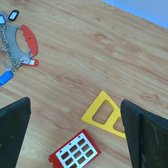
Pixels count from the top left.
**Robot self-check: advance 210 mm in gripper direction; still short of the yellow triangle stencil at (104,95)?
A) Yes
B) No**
B)

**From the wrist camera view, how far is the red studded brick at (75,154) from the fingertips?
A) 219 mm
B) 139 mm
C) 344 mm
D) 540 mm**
A)

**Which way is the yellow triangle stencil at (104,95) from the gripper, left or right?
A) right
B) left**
A)

